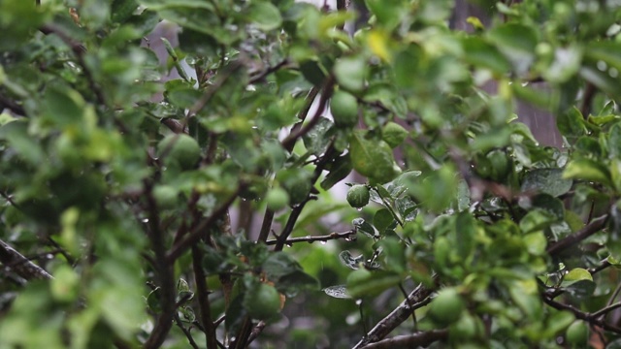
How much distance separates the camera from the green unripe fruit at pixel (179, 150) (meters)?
1.05
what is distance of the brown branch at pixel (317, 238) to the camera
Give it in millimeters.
1424
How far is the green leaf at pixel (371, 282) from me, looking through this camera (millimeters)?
1059
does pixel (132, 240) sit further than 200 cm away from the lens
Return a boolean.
False
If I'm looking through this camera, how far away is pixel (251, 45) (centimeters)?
108
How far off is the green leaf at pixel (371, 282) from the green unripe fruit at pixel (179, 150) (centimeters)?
22
